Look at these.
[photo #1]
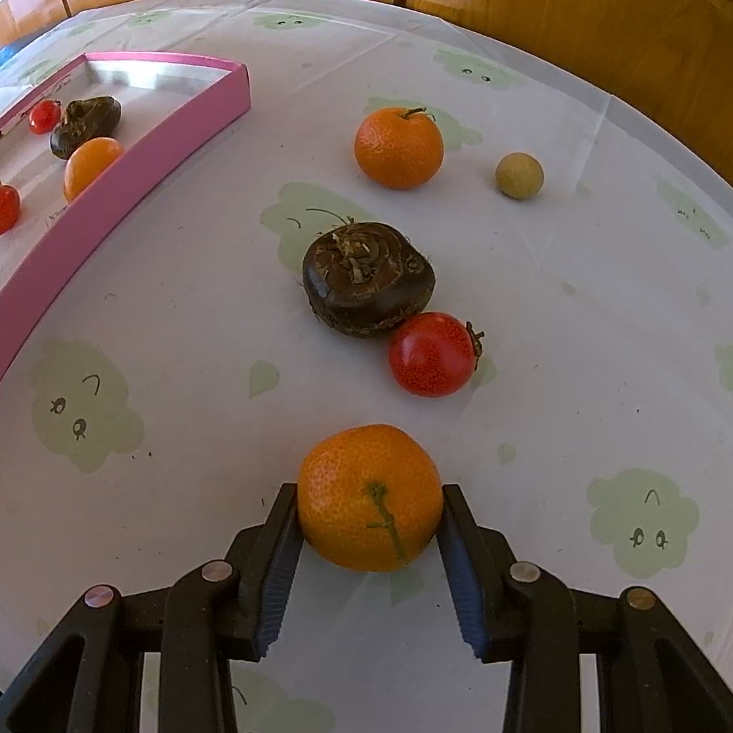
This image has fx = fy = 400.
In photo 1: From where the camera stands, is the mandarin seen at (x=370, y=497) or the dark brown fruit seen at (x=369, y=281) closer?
the mandarin
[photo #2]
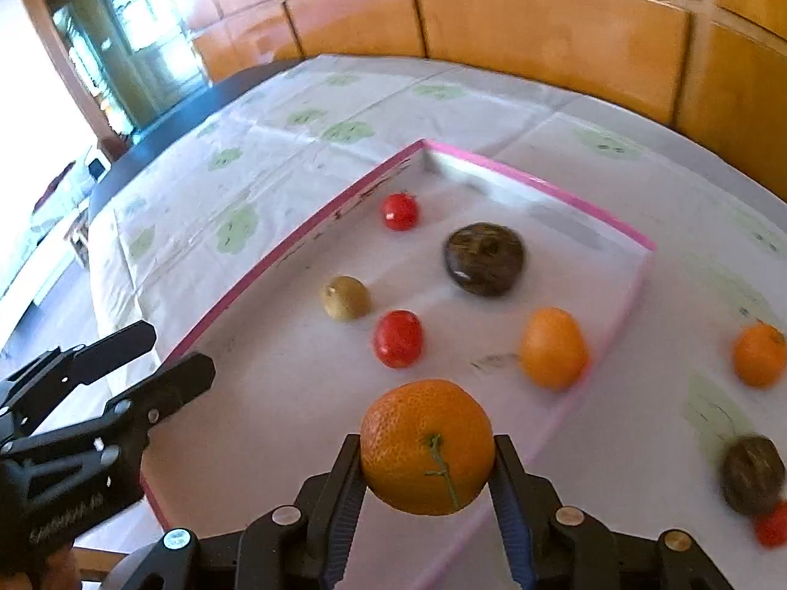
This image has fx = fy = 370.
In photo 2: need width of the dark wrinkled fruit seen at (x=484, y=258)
4.6 cm
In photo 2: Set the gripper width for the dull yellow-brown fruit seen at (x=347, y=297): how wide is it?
2.7 cm
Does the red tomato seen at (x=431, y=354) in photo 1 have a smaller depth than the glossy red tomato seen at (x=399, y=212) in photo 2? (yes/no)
yes
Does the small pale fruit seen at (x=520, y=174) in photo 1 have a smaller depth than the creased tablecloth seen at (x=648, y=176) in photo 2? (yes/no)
yes
